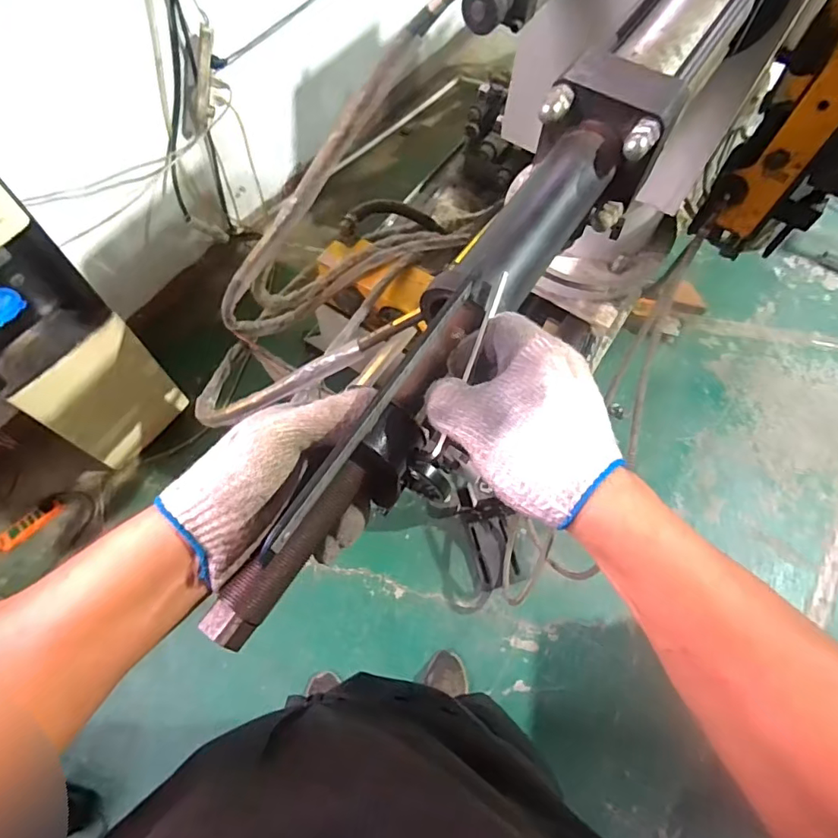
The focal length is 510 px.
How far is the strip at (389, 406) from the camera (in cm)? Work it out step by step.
Edge pixels: (483, 283), (266, 565)
True size ≈ 21.5 cm
Apparent size = √((483 − 266)² + (565 − 283)²) = 356 px
Distance from the camera = focal length × true size / apparent size = 510 × 21.5 / 356 = 30.8 cm
